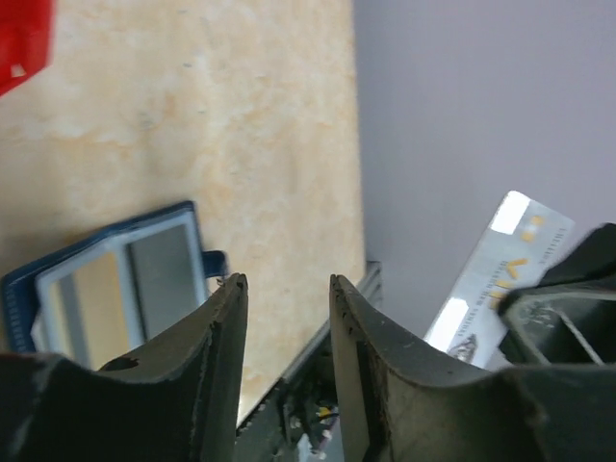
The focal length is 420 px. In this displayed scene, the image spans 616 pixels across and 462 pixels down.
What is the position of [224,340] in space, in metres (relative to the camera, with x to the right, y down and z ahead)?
(-0.019, 0.025, 0.095)

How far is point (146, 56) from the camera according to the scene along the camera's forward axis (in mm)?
258

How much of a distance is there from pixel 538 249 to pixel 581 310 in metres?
0.056

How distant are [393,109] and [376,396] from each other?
67.8cm

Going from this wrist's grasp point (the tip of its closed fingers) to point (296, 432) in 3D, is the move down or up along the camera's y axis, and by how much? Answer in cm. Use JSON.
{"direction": "down", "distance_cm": 20.7}

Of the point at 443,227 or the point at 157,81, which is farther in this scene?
the point at 443,227

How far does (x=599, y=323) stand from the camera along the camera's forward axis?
22.3 centimetres

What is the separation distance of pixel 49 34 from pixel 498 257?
0.654ft

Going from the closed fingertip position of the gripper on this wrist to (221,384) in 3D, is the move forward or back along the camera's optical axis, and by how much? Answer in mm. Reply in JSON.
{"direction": "back", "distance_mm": 62}

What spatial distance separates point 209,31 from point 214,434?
31.0 cm

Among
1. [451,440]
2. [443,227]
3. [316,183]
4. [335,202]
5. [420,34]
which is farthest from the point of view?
[443,227]

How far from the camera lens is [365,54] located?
68.5 cm

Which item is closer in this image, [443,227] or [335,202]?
[335,202]

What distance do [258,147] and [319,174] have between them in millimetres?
147

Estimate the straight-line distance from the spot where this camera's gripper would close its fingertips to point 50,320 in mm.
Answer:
110

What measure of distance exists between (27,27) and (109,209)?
112 mm

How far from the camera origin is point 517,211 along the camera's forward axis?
6.79 inches

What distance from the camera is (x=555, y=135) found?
0.616 m

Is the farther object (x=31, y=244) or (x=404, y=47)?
(x=404, y=47)

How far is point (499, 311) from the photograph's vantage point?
0.188 m

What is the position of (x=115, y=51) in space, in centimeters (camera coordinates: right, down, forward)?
(-11.3, -10.5, 23.6)

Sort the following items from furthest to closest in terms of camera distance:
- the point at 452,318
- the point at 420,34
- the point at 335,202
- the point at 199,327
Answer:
the point at 420,34 > the point at 335,202 > the point at 452,318 > the point at 199,327

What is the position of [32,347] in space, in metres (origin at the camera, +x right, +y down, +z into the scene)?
(-0.117, 0.050, 0.169)

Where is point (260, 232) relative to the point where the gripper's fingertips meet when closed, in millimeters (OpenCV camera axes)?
(-38, -18, 245)

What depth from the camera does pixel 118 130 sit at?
0.240m

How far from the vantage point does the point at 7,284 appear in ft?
0.519

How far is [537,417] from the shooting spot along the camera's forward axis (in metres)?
0.033
